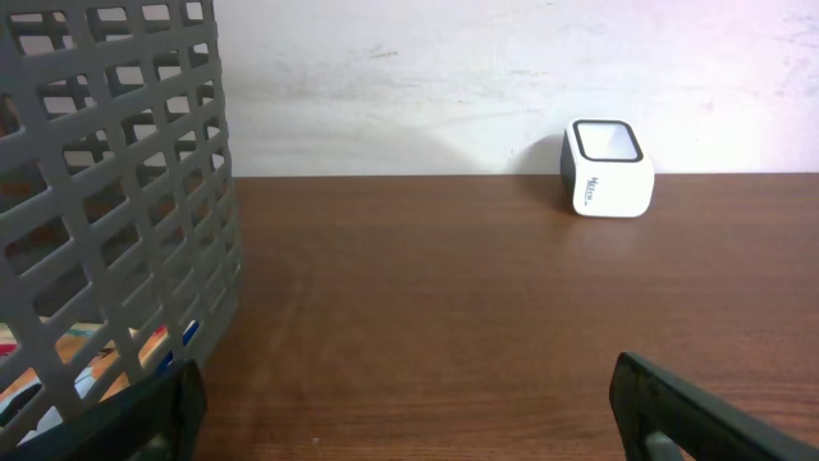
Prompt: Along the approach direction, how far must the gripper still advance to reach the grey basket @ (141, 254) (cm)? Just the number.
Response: 11.8

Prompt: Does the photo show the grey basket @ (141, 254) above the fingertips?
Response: yes

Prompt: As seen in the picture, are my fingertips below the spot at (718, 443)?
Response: no

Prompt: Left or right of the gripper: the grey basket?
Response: left

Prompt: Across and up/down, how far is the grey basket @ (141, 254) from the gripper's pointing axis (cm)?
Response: left: 14.1, down: 3.4

